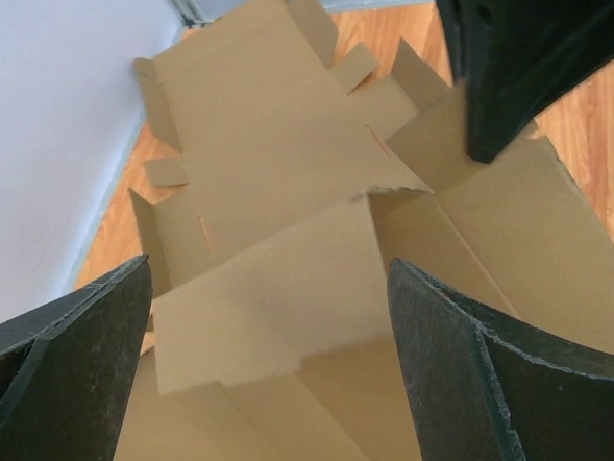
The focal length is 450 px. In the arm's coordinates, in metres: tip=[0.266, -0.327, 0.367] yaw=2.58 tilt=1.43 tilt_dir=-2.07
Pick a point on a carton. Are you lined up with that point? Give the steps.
Carton: at (324, 169)
Going straight down, the gripper lands at: (322, 315)
Error right in the picture ~ -0.077 m
Error up in the picture ~ 0.287 m
Picture right, in the arm's axes = (cos(yaw), sin(yaw)) = (cos(2.58), sin(2.58)) = (-0.846, 0.533)
Picture up, in the arm's axes = (-sin(yaw), cos(yaw)) = (-0.533, -0.846)
Move = error right * picture right + error up * picture up = -0.077 * (-0.846, 0.533) + 0.287 * (-0.533, -0.846) = (-0.088, -0.284) m
Goal = tip + move = (0.266, -0.327) + (-0.088, -0.284) = (0.178, -0.611) m
Distance to move = sqrt((-0.088)**2 + (-0.284)**2) = 0.297 m
Lined up (within 0.02 m)? 0.297 >= 0.02, so no
